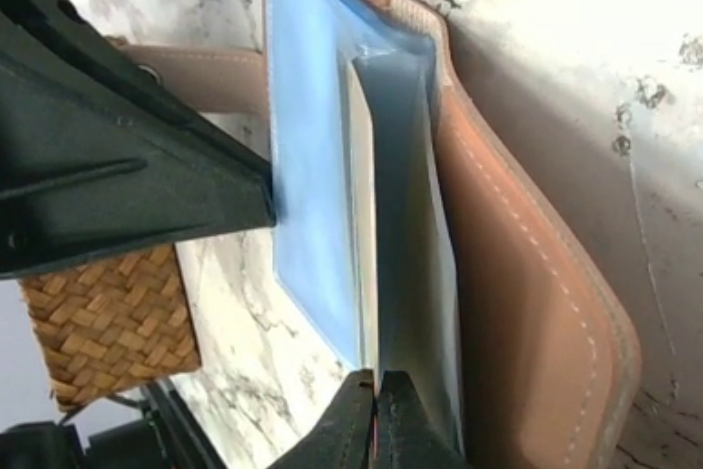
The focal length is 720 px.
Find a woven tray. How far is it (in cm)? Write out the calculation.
Pixel: (109, 319)
Opposite edges: (40, 346), (186, 304)
Size in the image = sqrt((186 - 40)^2 + (346 - 304)^2) = 152 px
Physical size ≈ 7.8 cm
Depth = focal length * physical size / size in the image = 720 * 7.8 / 152 = 36.9 cm
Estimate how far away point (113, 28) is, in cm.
38.6
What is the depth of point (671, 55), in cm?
9.2
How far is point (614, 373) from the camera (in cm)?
9.0
